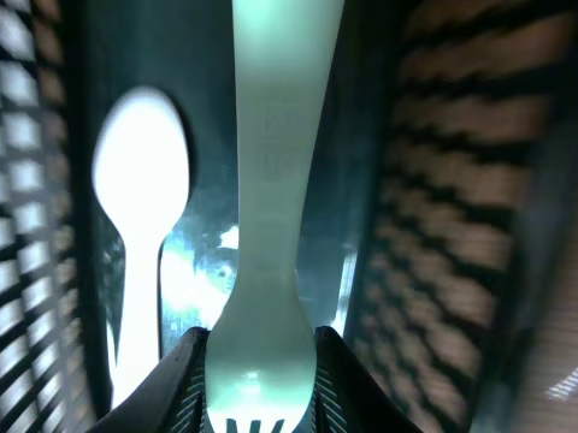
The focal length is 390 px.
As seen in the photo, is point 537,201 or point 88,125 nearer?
point 88,125

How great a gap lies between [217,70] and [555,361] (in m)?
0.185

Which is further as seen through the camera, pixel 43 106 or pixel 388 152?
pixel 388 152

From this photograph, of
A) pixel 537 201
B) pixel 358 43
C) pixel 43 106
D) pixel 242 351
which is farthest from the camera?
pixel 537 201

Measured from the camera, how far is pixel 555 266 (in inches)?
6.44

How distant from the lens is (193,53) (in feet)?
0.424

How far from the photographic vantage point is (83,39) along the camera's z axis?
123mm

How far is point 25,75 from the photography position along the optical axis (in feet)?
0.335

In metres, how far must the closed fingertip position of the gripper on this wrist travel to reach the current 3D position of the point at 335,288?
0.069

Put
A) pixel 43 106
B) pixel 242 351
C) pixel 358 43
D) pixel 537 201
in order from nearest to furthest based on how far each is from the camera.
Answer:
pixel 242 351 < pixel 43 106 < pixel 358 43 < pixel 537 201

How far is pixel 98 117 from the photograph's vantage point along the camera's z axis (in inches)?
5.19

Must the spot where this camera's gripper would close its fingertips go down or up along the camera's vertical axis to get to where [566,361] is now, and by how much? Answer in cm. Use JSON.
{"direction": "down", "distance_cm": 2.8}

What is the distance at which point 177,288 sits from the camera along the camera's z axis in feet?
0.501

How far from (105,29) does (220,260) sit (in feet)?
0.296

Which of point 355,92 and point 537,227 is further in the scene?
point 537,227

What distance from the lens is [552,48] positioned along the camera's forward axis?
13.8cm

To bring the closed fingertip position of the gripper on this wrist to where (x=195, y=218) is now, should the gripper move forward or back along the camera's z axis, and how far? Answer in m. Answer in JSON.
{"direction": "forward", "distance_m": 0.050}

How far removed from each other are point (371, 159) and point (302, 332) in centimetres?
7.6

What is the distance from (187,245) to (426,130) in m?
0.098

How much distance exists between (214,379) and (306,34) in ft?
0.293

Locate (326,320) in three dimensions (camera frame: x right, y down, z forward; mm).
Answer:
(15, 42, 161)

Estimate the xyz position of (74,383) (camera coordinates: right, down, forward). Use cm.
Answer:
(-7.9, 6.2, 13.7)

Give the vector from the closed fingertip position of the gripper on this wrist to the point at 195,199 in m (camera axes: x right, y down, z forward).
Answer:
(-0.027, -0.041, 0.048)

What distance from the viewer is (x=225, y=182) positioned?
0.142 meters

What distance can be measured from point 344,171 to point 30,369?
0.121m

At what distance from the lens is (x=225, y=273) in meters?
0.152

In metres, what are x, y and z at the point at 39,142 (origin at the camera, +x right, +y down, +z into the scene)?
(-0.074, -0.022, 0.109)
